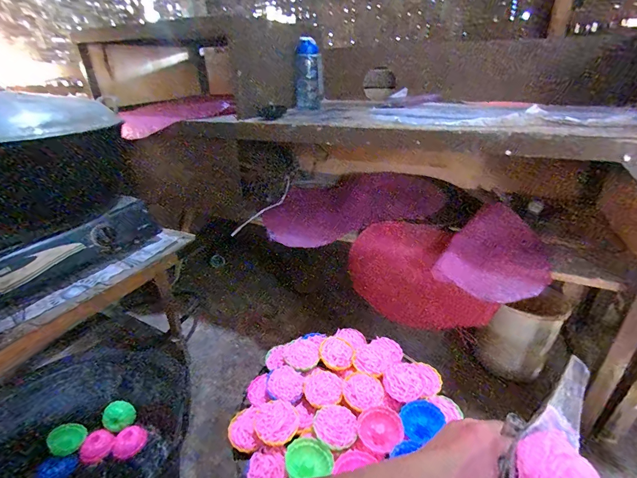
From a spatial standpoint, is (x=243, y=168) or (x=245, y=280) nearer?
(x=243, y=168)

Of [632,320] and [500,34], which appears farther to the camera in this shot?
[500,34]

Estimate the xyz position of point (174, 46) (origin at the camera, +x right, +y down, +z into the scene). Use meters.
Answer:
(-0.597, -0.796, 1.371)

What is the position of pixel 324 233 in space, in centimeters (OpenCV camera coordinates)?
(2.2, -2.2, 125.1)

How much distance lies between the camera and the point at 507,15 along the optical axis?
41.91 inches

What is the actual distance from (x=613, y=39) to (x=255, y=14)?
4.462 ft

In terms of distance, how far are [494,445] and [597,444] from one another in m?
0.822

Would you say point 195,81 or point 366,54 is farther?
point 195,81

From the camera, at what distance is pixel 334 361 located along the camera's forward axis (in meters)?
0.560

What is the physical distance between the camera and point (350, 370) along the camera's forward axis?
55.7 cm

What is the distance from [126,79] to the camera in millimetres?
1209

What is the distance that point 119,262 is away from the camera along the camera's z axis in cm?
83.5

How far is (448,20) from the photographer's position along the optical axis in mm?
1150

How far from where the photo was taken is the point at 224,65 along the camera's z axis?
5.206 ft

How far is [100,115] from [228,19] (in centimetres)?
104.7

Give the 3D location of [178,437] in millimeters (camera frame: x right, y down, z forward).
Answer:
(-215, 304, 507)

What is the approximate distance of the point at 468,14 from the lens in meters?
1.113

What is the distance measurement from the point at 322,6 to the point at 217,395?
4.804 feet

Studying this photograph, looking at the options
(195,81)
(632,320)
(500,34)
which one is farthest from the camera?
(195,81)

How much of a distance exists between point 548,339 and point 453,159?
24.74 inches

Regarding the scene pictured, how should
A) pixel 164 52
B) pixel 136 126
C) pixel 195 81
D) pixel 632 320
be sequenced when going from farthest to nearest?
pixel 195 81, pixel 164 52, pixel 136 126, pixel 632 320

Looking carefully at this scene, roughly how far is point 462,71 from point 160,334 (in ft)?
4.475

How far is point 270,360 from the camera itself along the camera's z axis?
581 mm
